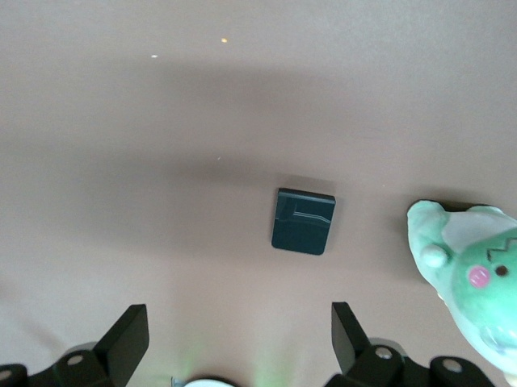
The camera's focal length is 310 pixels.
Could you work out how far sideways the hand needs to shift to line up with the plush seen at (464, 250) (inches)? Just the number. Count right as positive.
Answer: 7.4
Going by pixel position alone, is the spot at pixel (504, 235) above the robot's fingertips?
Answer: yes
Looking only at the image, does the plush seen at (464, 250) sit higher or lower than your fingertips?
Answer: higher
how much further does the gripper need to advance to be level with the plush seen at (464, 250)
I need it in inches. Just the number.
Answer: 4.0
